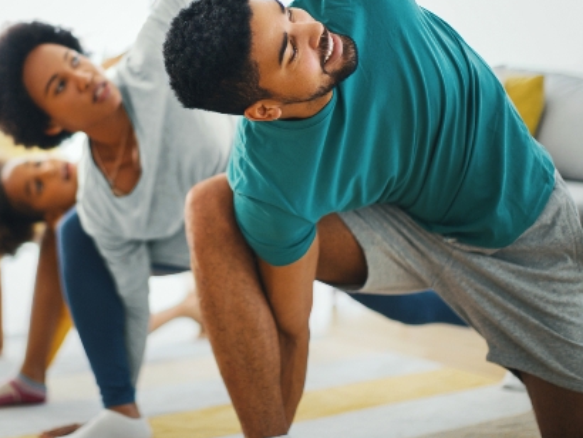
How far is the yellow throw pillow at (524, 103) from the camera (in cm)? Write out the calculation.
Edges: (530, 74), (531, 135)
Actual size ≈ 20.2 cm
Size in pixels = √((531 − 530)² + (135 − 74)²) = 61 px
Focal length ≈ 930 px
Depth = focal length × actual size / size in pixels = 930 × 20.2 / 61 = 308.0 cm
